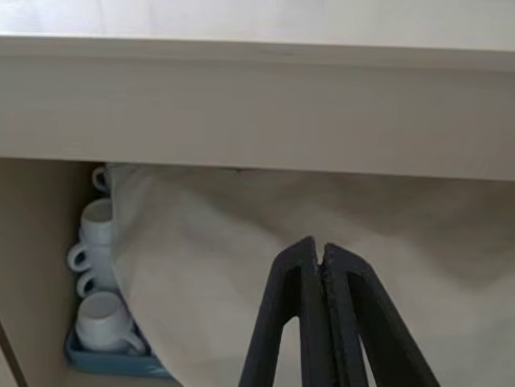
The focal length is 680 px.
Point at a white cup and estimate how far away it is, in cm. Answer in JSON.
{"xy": [104, 325], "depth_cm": 84.6}
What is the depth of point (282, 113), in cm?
49.3
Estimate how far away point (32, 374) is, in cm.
78.4
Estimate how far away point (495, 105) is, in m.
0.47
